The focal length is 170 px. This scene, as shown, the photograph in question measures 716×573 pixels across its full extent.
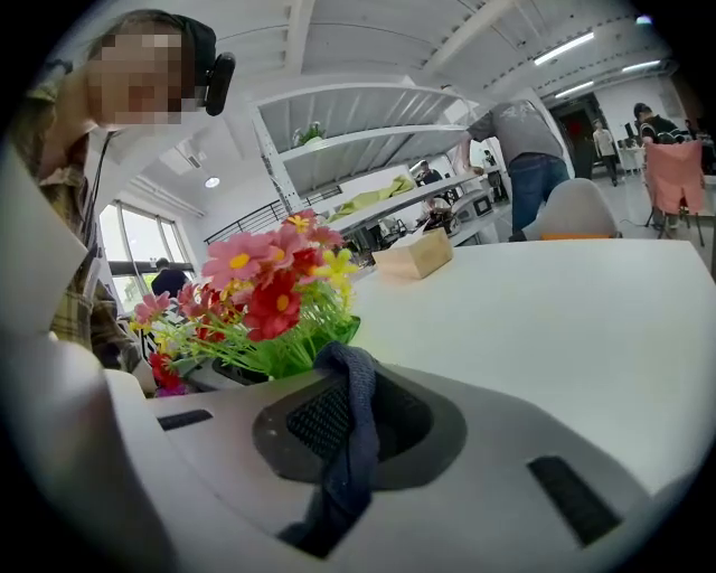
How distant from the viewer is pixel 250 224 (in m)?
5.930

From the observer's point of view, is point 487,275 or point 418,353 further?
point 487,275

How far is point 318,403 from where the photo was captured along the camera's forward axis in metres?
0.064

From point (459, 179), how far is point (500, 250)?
42.06 inches

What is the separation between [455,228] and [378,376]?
128.0cm

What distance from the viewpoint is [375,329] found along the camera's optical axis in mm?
276

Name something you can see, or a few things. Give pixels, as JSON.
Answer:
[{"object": "flowers", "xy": [263, 297]}, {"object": "dark blue cloth", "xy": [349, 442]}]

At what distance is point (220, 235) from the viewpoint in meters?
5.488

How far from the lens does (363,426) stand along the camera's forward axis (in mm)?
74

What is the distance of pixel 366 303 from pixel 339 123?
1.543 m

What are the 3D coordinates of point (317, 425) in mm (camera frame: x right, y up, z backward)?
(-21, -67, -62)

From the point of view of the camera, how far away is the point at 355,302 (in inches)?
17.64

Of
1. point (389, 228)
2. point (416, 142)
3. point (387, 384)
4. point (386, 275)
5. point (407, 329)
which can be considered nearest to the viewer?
point (387, 384)

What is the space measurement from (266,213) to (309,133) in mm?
6767

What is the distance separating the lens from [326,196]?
720.3cm

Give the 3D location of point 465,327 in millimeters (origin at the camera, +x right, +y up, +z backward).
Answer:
(122, -55, -179)

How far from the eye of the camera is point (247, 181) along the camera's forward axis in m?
5.281

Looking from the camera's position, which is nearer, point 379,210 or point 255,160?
point 379,210
